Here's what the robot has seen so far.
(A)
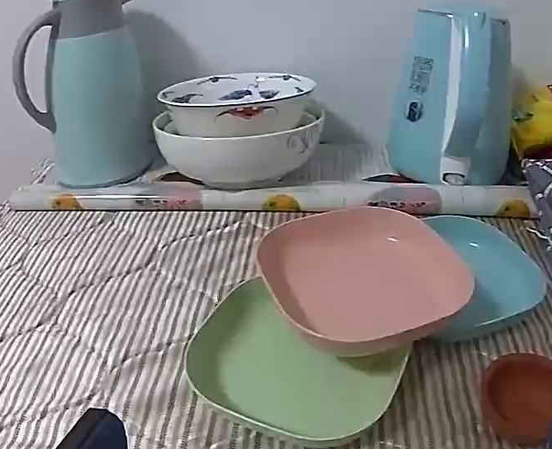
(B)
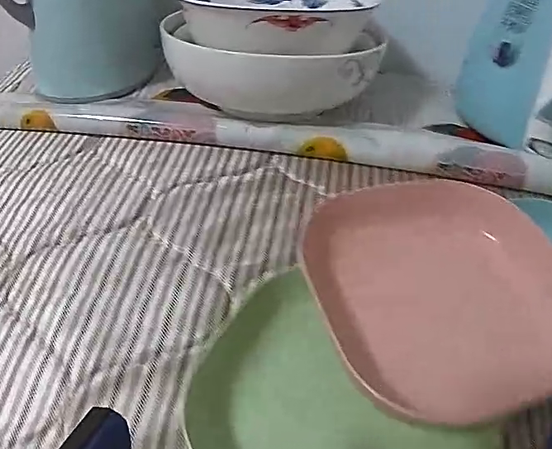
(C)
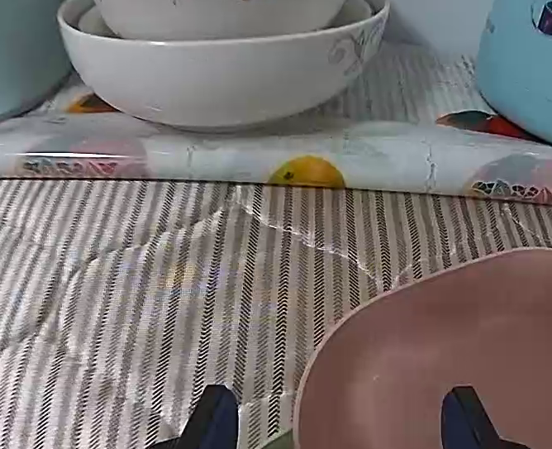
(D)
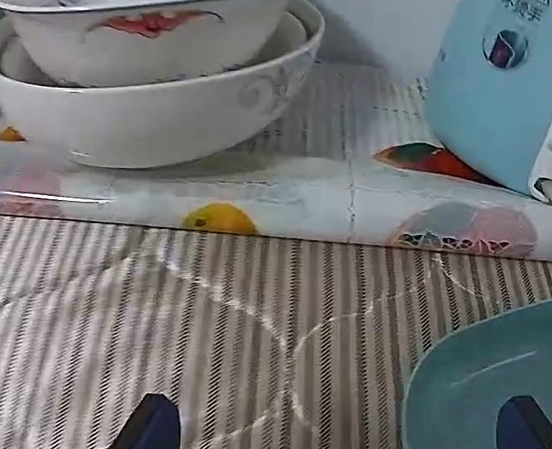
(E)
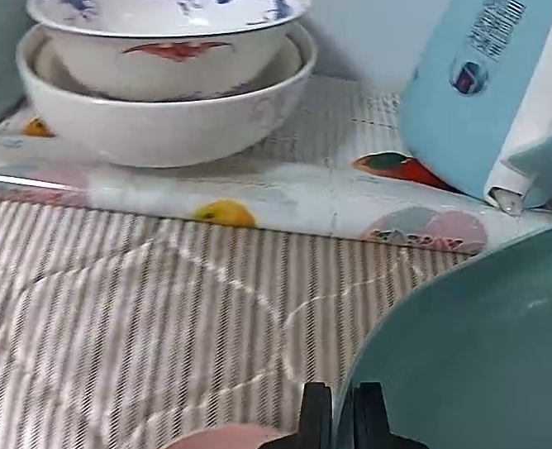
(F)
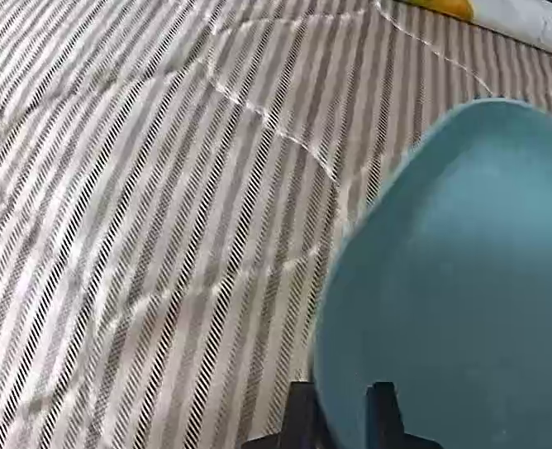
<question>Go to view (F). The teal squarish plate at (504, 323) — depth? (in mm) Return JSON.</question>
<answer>{"value_mm": 151}</answer>
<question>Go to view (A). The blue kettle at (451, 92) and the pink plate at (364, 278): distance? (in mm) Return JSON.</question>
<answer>{"value_mm": 235}</answer>
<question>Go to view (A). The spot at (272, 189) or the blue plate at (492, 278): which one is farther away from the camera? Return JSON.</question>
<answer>{"value": "spot at (272, 189)"}</answer>
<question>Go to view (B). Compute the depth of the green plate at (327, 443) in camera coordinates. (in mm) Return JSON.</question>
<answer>{"value_mm": 228}</answer>
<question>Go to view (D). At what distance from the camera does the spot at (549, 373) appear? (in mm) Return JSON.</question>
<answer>{"value_mm": 206}</answer>
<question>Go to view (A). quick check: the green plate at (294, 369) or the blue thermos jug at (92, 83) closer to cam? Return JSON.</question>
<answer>{"value": "green plate"}</answer>
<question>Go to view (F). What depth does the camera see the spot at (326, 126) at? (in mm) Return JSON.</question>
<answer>{"value_mm": 222}</answer>
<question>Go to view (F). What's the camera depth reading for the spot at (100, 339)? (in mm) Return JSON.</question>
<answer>{"value_mm": 164}</answer>
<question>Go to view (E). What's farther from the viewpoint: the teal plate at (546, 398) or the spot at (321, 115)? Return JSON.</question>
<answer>{"value": "spot at (321, 115)"}</answer>
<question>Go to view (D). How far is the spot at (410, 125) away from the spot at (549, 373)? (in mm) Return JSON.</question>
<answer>{"value_mm": 195}</answer>
